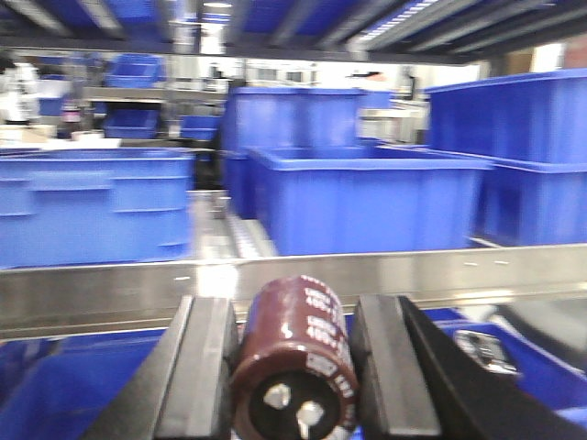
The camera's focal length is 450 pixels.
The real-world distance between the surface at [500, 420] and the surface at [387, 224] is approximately 27.1in.
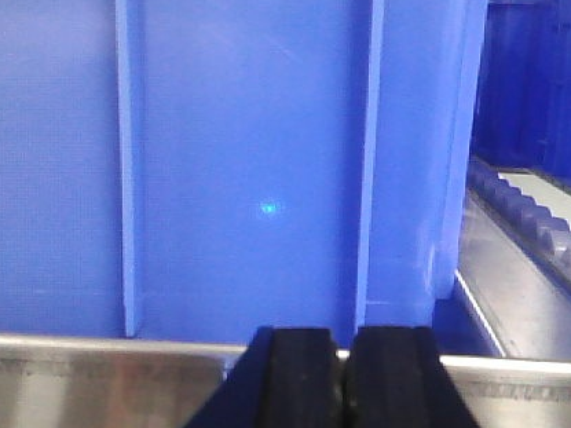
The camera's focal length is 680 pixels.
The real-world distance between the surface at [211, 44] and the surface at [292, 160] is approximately 1.7in.
